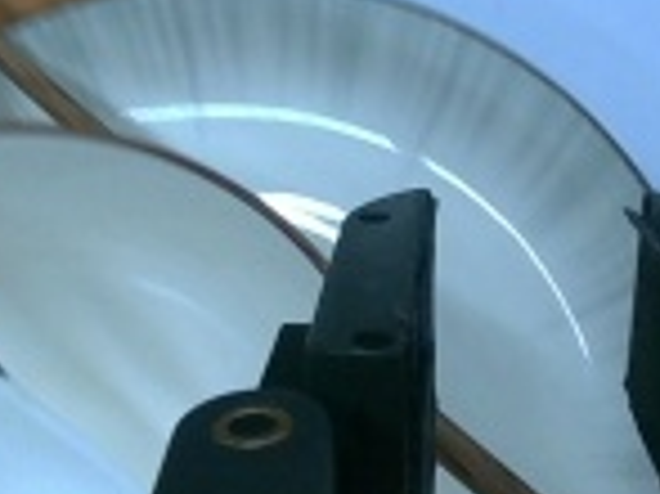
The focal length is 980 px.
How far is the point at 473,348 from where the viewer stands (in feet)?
0.636

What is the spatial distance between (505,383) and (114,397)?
0.073 meters

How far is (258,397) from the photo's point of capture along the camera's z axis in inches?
2.95

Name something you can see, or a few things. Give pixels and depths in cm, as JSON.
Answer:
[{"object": "bowl", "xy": [127, 307], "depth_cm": 17.2}]

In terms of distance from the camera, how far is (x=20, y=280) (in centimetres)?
16.5

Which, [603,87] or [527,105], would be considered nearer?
[527,105]

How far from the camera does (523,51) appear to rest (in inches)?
8.98

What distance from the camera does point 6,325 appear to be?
0.564ft

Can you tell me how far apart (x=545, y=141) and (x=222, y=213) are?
7.8 cm

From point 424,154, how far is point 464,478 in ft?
0.221

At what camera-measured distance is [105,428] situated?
17.8cm

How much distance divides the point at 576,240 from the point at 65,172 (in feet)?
0.324

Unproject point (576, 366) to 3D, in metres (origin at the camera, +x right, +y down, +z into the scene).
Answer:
(0.049, 0.023, 0.189)

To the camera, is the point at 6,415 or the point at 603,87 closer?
the point at 6,415

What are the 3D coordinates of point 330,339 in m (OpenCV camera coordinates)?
(0.000, 0.007, 0.078)

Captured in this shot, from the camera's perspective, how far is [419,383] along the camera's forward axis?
79mm

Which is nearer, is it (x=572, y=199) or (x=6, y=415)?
(x=6, y=415)

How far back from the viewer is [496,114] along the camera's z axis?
197mm
